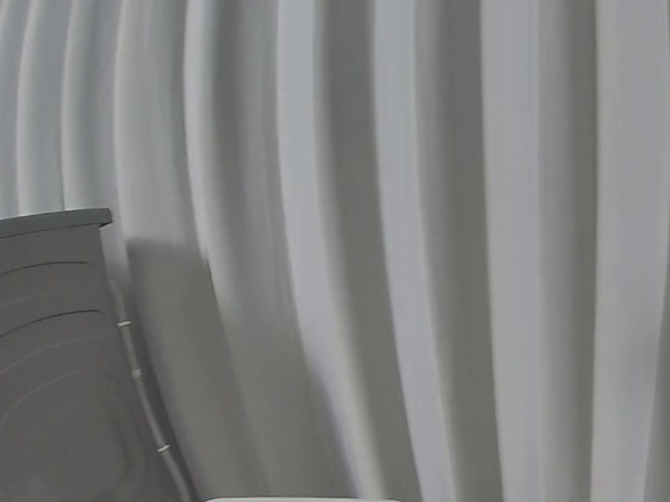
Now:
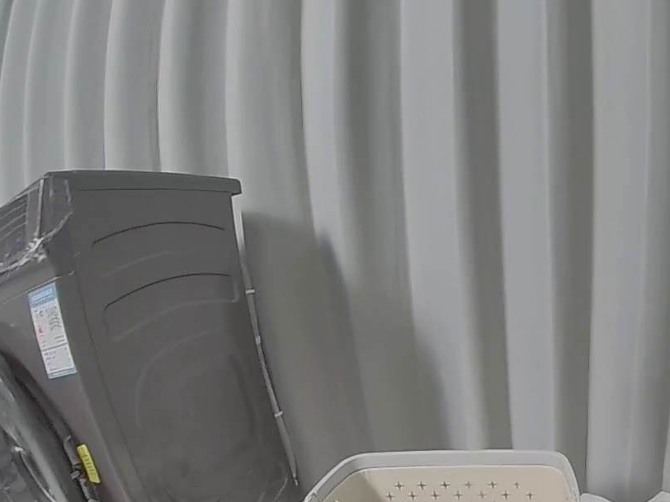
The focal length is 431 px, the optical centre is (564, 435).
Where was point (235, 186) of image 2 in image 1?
[105, 217]
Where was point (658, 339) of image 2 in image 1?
[567, 356]
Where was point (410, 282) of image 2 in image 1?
[296, 301]
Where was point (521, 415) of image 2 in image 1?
[420, 444]
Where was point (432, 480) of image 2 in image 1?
out of view
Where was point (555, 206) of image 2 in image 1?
[430, 208]
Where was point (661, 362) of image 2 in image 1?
[573, 382]
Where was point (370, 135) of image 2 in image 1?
[244, 147]
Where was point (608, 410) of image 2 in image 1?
[517, 438]
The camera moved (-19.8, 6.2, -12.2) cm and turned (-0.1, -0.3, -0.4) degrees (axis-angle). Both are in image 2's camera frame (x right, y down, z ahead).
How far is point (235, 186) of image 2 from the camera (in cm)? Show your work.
Match in image 1: (105, 217)
Lens distortion: too large to triangulate
Depth ≈ 58.7 cm
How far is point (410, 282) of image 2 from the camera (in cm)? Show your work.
Match in image 1: (296, 301)
Lens distortion: too large to triangulate
Depth ≈ 89.2 cm
